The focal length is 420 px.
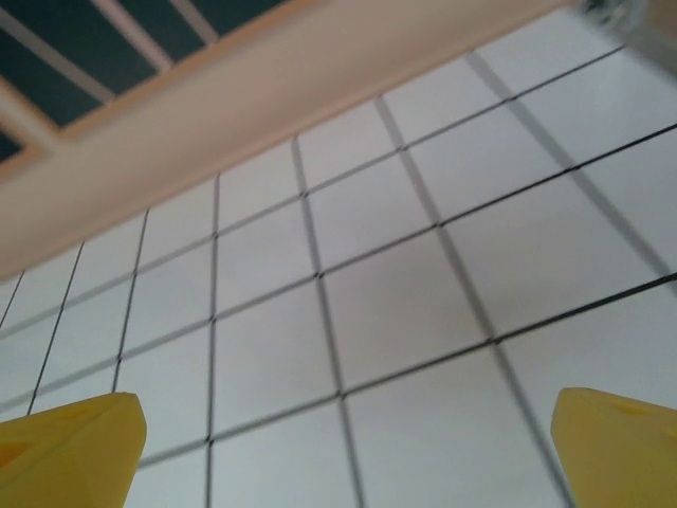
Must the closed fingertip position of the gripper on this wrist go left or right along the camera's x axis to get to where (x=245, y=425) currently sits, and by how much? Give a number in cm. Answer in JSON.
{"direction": "left", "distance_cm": 6.4}

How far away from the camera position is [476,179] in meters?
0.323

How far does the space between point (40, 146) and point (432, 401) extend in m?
0.486

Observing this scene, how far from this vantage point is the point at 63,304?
459 millimetres

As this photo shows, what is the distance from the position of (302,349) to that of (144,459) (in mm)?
139

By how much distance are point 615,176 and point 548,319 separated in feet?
0.378

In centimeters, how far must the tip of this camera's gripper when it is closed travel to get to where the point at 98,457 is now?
4.9

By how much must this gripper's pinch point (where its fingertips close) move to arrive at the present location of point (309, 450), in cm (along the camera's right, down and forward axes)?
(-2.0, 8.3, 16.1)

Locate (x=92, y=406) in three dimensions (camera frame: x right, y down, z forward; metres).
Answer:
(-0.049, 0.029, 0.082)

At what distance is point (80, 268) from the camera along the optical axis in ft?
1.596

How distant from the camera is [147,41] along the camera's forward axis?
39.8 centimetres

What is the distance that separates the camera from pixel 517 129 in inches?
13.23

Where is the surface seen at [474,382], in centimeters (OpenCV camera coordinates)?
(7.8, 7.1, 23.8)

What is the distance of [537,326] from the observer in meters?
0.242

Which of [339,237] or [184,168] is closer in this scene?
[339,237]

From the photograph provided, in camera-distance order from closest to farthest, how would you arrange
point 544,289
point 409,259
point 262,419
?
point 544,289
point 262,419
point 409,259

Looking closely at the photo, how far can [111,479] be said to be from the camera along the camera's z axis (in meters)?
0.081

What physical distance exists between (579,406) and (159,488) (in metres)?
0.289

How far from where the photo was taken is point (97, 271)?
1.537ft

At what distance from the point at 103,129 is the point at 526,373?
0.472 metres

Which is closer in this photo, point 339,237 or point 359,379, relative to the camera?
point 359,379

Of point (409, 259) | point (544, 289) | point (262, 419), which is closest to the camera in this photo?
point (544, 289)

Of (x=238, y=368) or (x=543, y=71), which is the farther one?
(x=543, y=71)

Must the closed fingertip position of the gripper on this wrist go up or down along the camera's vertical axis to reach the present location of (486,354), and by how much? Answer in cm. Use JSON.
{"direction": "down", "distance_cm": 2.2}

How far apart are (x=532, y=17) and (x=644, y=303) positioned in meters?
0.338

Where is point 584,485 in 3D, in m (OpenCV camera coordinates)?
(0.049, 0.045, 0.082)

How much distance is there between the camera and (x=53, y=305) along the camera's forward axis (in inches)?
18.34
